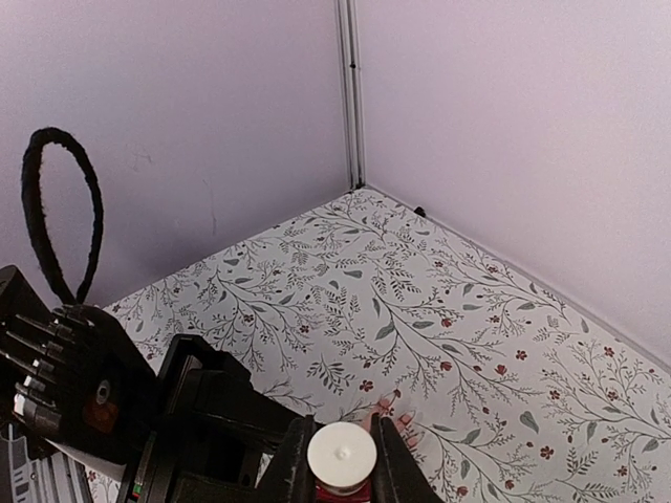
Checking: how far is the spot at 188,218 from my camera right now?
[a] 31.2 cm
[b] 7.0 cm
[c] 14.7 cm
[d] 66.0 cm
[d] 66.0 cm
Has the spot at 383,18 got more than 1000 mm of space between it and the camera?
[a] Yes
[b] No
[b] No
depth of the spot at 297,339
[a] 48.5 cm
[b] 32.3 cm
[a] 48.5 cm
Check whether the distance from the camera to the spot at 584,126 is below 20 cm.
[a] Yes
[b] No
[b] No
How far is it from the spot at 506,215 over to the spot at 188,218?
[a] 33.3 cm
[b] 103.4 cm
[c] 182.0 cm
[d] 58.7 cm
[d] 58.7 cm
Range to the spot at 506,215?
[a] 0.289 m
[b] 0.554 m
[b] 0.554 m
